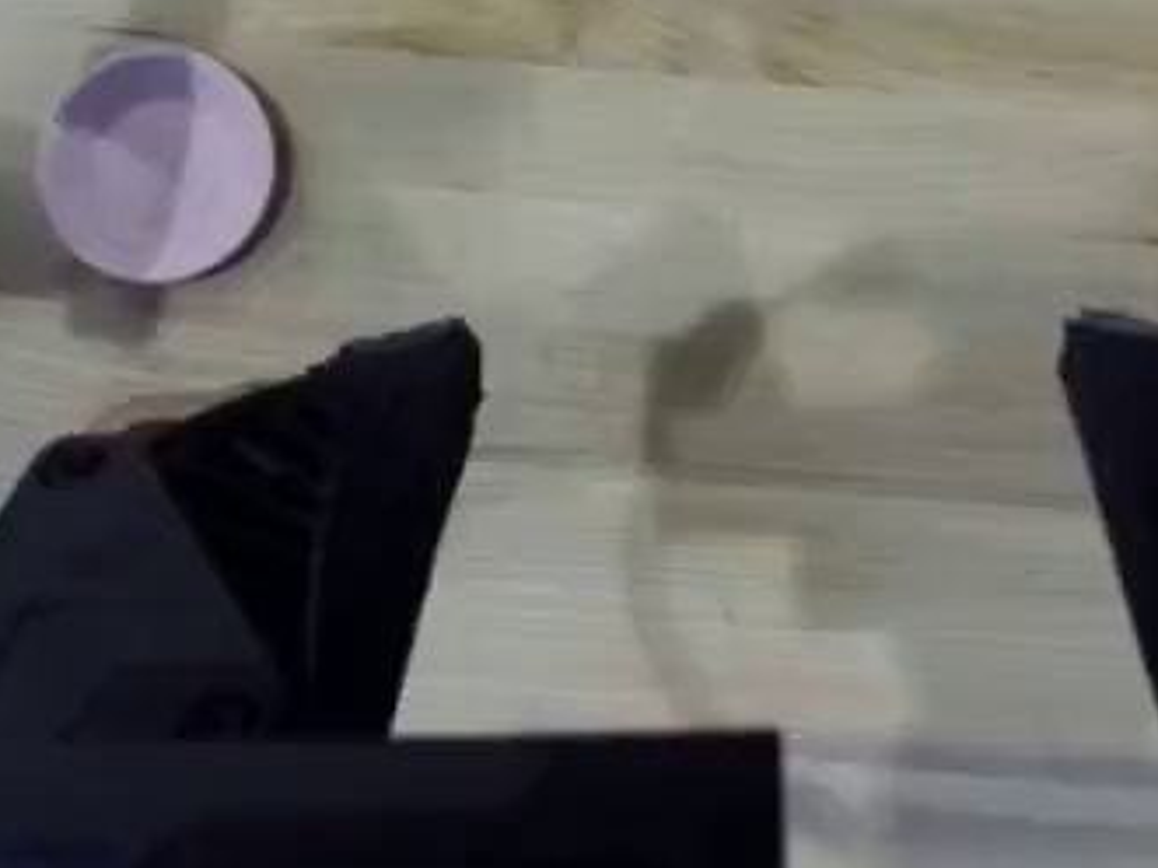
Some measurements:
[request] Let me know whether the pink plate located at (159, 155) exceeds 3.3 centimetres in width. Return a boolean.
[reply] True
